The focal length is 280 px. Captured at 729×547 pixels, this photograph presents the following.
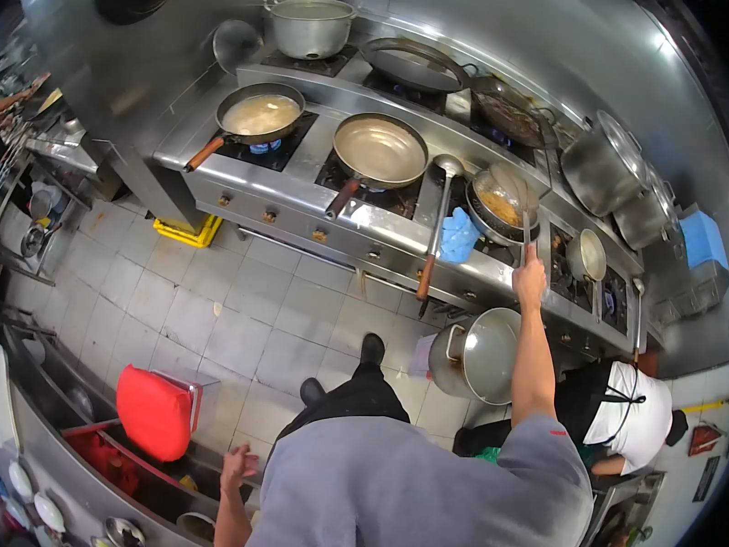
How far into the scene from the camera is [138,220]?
1.301 metres

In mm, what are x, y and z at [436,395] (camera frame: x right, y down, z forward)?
(398, 659, 1384)

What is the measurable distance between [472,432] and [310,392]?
927 mm

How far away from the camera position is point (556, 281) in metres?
0.871

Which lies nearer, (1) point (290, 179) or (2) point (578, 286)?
(1) point (290, 179)

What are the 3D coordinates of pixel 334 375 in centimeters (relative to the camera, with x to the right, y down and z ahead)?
(-14.4, 50.2, 131.2)

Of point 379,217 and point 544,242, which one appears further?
point 544,242

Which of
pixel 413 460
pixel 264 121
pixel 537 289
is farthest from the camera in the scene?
pixel 264 121

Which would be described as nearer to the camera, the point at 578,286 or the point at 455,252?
the point at 455,252

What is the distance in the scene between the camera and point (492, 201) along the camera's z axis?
0.809 m

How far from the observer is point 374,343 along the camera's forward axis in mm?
1406

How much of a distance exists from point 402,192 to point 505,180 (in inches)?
12.23

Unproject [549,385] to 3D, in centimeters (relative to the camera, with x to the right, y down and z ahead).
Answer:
(32.9, 19.3, 38.3)

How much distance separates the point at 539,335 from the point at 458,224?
0.411 metres

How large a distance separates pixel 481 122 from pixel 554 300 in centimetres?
66.7

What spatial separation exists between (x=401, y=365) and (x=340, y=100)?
1262 millimetres

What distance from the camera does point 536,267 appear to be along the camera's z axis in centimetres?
53.7

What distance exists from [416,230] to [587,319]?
2.559 feet

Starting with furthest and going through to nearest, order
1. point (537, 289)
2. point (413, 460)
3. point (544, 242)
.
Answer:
point (544, 242) → point (537, 289) → point (413, 460)

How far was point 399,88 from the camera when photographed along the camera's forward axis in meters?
0.885

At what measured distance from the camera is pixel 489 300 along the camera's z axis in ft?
3.108

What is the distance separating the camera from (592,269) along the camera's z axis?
85.9 centimetres

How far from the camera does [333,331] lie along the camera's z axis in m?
1.407
